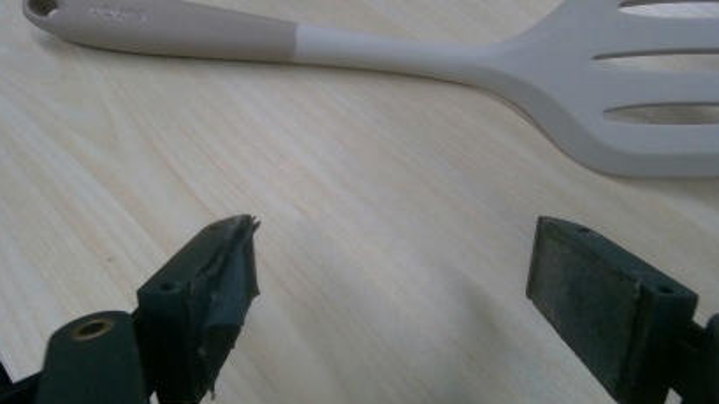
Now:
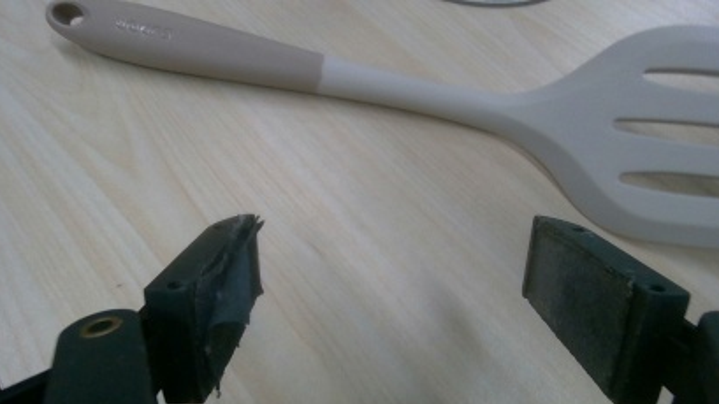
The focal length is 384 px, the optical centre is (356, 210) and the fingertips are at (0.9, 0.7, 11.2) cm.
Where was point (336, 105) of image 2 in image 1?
[313, 72]
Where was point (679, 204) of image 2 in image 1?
[666, 136]
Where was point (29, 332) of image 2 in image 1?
[25, 309]
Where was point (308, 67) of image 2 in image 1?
[282, 37]
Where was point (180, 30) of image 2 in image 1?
[153, 11]
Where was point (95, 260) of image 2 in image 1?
[86, 237]
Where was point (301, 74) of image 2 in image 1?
[276, 44]
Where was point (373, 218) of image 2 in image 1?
[357, 177]
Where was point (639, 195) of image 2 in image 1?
[624, 131]
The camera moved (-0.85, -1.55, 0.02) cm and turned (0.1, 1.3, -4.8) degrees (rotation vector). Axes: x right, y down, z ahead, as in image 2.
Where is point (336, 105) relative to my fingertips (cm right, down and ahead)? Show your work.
Same point in image 1: (313, 72)
Lens distortion: small
Corrected for the turn = (313, 72) rotated by (-0.1, -1.3, 4.8) degrees = (316, 69)
Shift in y = 69 − 105 = -36 px
Pixels from centre = 69 − 210 = -141 px
Depth = (focal length × move down − pixels from centre × move ahead) / shift = (384 × (-1.55) − (-141) × 0.02) / (-36) = (-595.2 − (-2.82)) / (-36) = -592.38 / (-36) = 16.5 cm
Right of the camera = (x − centre x) × depth / focal length = (336 − 356) × 16.5 / 384 = -0.9 cm
Down from the camera = (y − centre y) × depth / focal length = (105 − 210) × 16.5 / 384 = -4.5 cm
From the fingertips = (right, down, depth) − fingertips = (-0.9, -4.5, 16.5) − (0.9, 0.7, 11.2) = (-1.8, -5.2, 5.3) cm
Between the fingers? no
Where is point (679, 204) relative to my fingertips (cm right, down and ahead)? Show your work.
Same point in image 1: (666, 136)
Lens distortion: small
Corrected for the turn = (666, 136) rotated by (-0.1, -1.3, 4.8) degrees = (657, 163)
Shift in y = 163 − 204 = -41 px
Pixels from centre = 163 − 210 = -47 px
Depth = (focal length × move down − pixels from centre × move ahead) / shift = (384 × (-1.55) − (-47) × 0.02) / (-41) = (-595.2 − (-0.94)) / (-41) = -594.26 / (-41) = 14.5 cm
Right of the camera ≈ 12.4 cm
Down from the camera ≈ -0.2 cm
From the fingertips = (right, down, depth) − fingertips = (12.4, -0.2, 14.5) − (0.9, 0.7, 11.2) = (11.5, -0.9, 3.3) cm
Between the fingers? no
